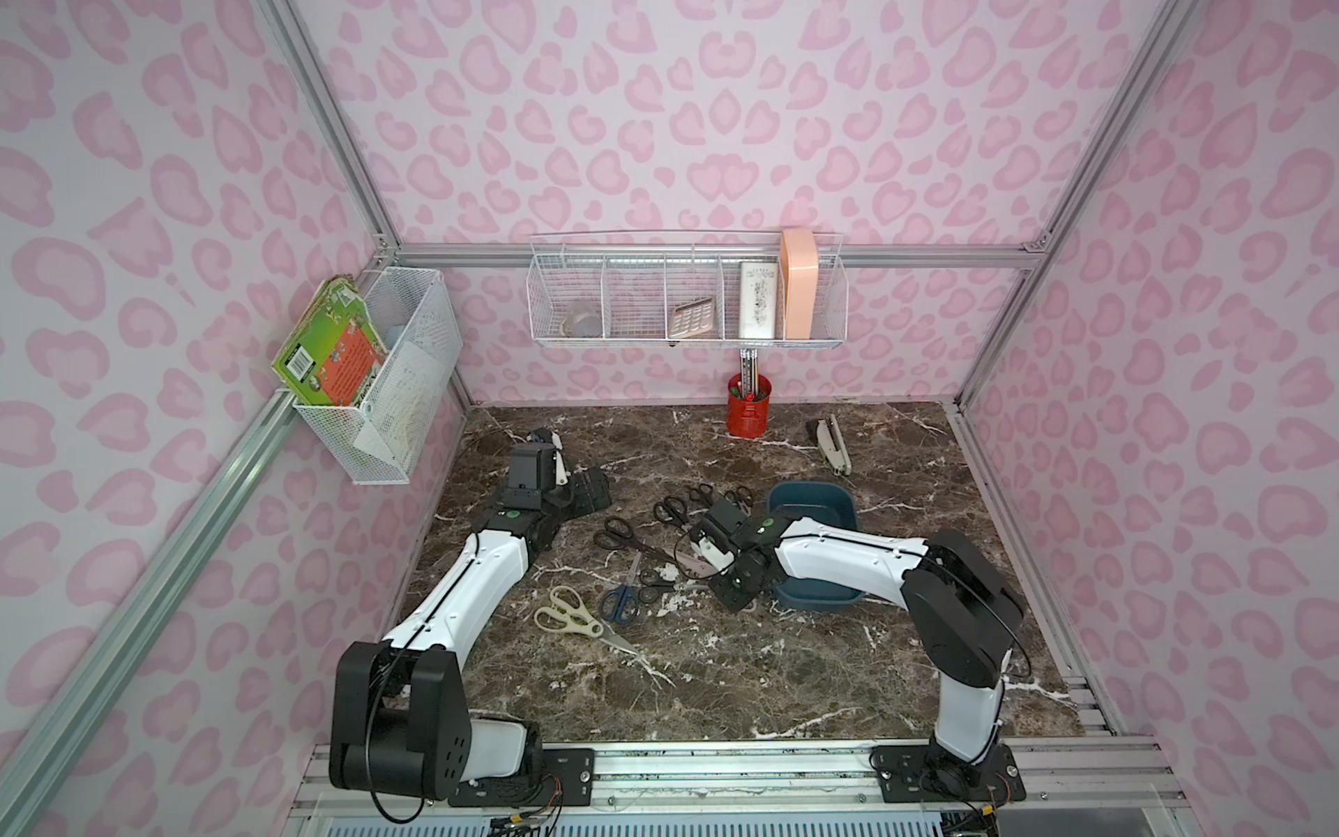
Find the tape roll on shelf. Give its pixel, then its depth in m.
(581, 323), 0.944 m
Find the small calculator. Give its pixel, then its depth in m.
(697, 318), 0.952 m
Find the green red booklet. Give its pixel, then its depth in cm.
(333, 355), 73.2 cm
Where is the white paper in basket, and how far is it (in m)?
(397, 417), 0.840 m
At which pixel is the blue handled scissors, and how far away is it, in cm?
(621, 605), 91.1 cm
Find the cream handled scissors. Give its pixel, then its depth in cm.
(568, 615), 90.2 cm
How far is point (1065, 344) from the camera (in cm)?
95.6
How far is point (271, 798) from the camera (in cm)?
70.2
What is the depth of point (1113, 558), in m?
0.86
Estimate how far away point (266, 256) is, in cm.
70.2
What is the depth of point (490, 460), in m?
1.14
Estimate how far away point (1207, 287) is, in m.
0.70
